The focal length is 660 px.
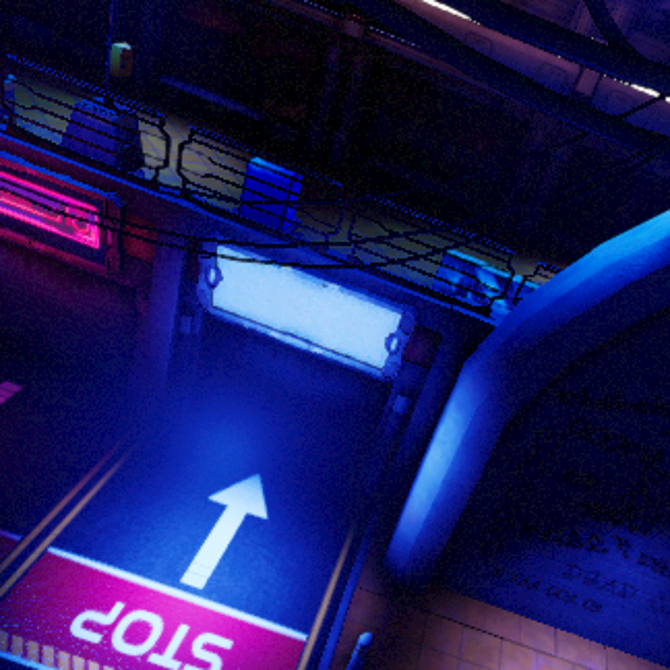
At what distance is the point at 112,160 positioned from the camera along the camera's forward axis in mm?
12704

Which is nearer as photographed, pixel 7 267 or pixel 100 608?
pixel 100 608

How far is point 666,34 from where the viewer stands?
1385 centimetres

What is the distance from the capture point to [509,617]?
1164cm

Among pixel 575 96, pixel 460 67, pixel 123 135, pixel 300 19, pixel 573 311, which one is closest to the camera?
pixel 460 67

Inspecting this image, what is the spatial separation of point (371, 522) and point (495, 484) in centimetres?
330

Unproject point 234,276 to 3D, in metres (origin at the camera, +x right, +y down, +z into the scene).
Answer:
(-1.59, -0.97, 11.86)

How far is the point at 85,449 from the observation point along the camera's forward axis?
43.6 feet

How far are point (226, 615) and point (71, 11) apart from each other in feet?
48.2

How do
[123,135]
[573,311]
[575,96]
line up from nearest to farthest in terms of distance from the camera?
[573,311] < [123,135] < [575,96]

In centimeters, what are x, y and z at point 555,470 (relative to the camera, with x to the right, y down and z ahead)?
(358, 219, 1011)

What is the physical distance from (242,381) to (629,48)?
1071cm

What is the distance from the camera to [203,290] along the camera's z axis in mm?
12221

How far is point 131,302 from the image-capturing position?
46.2ft

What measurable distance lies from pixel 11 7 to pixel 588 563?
60.3 ft

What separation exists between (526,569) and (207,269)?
7.66 metres

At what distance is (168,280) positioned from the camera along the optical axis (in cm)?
1251

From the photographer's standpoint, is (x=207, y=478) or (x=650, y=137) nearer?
(x=650, y=137)

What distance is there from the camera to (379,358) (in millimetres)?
11884

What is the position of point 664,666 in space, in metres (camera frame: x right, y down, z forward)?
(6.27, 6.32, 11.34)

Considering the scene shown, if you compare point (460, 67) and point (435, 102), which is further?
point (435, 102)

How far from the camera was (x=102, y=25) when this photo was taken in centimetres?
1764

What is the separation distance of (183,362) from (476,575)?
278 inches
